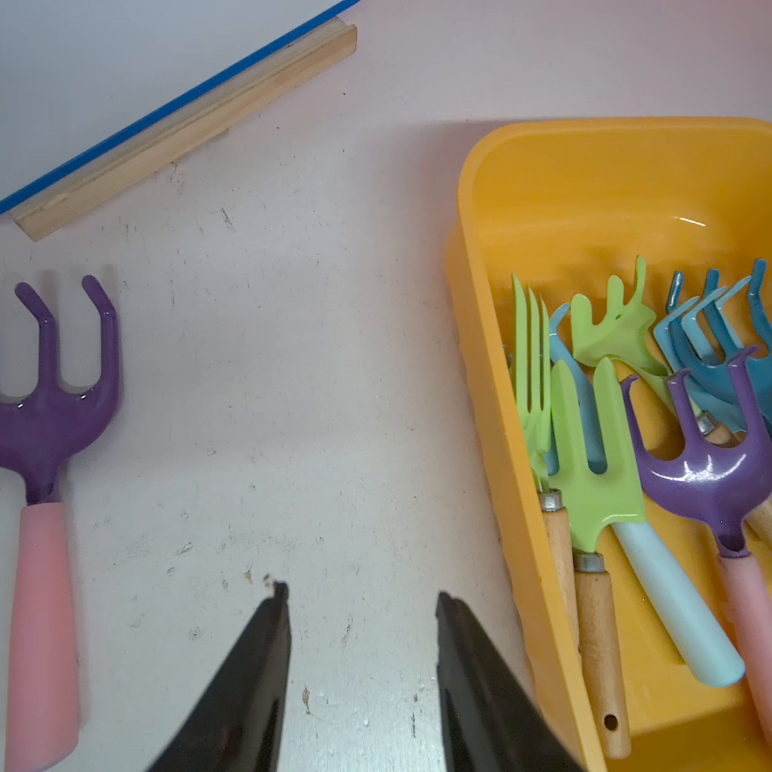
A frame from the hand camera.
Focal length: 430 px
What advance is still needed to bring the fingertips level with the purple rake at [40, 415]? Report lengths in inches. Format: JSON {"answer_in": 5.0}
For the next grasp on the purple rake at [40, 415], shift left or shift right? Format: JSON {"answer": "left"}
